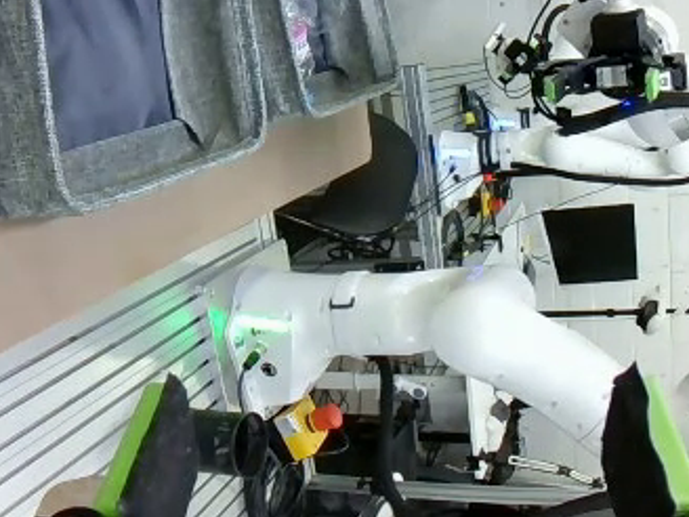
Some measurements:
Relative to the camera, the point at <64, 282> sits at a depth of 55 cm.
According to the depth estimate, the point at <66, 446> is 74 cm from the camera.
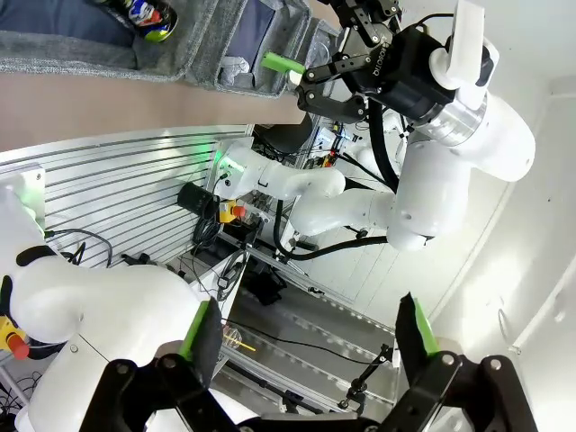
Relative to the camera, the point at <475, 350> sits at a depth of 236 cm.
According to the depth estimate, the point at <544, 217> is 213 cm from the camera.
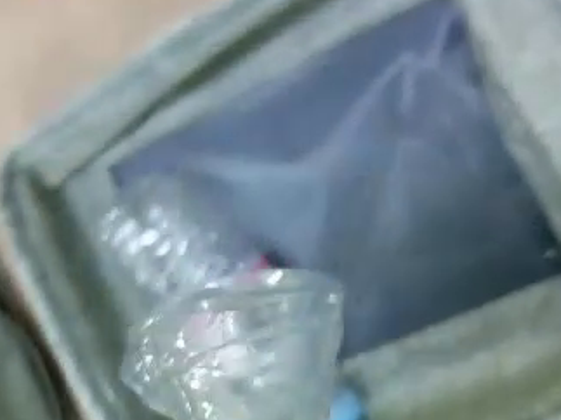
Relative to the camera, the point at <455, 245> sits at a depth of 32 cm.
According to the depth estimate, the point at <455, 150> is 31 cm from the camera.
